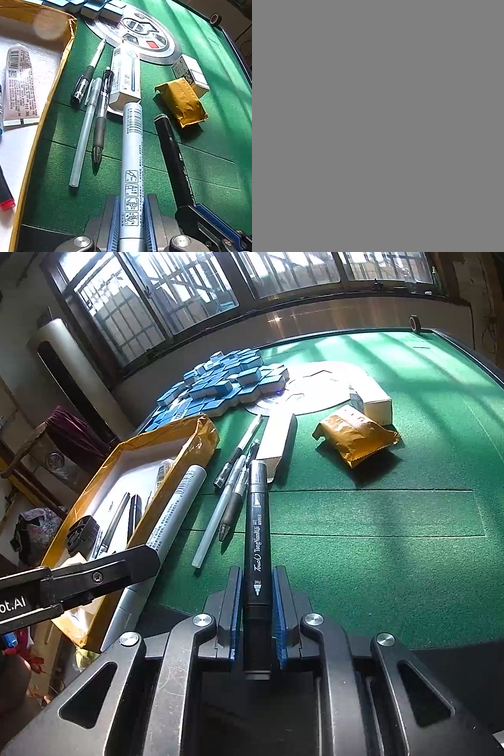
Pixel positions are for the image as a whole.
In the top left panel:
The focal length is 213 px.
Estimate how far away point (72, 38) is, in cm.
20.9
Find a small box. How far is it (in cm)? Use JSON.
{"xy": [193, 74], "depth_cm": 33.0}
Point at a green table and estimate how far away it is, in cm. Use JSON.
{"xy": [210, 140], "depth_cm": 32.5}
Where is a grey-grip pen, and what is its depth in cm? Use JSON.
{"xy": [101, 119], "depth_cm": 23.0}
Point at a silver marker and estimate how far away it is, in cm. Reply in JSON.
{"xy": [131, 160], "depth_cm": 13.7}
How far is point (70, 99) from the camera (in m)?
0.235
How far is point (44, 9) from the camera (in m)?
0.223
